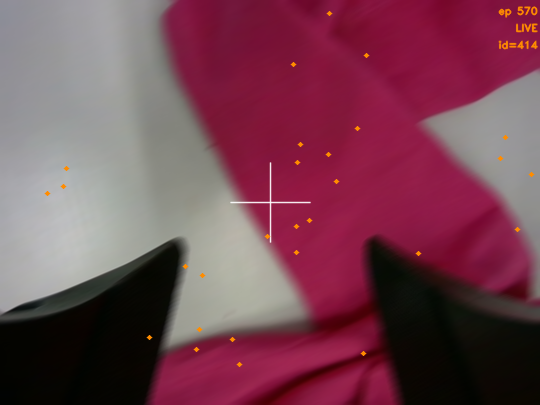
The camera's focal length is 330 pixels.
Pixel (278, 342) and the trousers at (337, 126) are 18.7 cm apart.
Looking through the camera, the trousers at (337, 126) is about 25.7 cm away.
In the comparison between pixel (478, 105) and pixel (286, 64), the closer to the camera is pixel (286, 64).
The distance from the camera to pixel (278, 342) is 28.4 cm.
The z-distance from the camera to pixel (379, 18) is 25.7 cm.
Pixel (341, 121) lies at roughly 25.6 cm from the camera.
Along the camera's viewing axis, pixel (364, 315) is 31.2 cm out.
